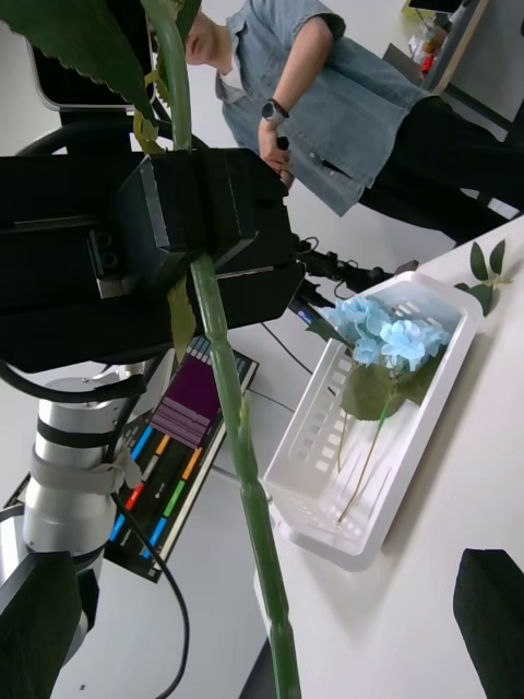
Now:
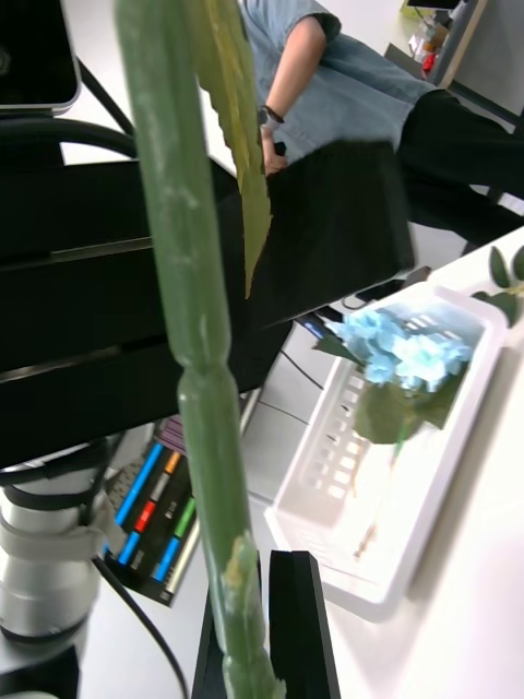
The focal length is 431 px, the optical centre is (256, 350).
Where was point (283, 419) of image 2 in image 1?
[270, 407]
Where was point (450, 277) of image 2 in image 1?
[435, 270]
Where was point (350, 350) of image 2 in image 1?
[341, 333]
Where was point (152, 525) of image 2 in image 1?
[140, 506]
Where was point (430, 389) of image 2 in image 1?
[411, 368]
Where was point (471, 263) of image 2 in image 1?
[454, 258]
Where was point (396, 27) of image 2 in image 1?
[397, 27]
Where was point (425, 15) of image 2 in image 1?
[425, 17]
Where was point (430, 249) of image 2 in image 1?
[418, 245]
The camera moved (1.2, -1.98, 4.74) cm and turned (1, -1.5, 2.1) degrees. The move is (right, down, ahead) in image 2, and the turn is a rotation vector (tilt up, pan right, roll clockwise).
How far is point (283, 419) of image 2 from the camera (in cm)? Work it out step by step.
Match in image 1: (270, 407)
Lens distortion: small
Corrected for the turn = (270, 407) rotated by (-1, 1.5, -2.1) degrees = (284, 414)
Disparity in y = 414 − 419 = -5 px, too small to triangulate
Depth by eye ≈ 223.8 cm
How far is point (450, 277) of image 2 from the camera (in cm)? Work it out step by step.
Match in image 1: (435, 270)
Lens distortion: small
Corrected for the turn = (435, 270) rotated by (-1, 1.5, -2.1) degrees = (445, 270)
Disparity in y = 270 − 277 = -7 px, too small to triangulate
Depth by eye ≈ 71.7 cm
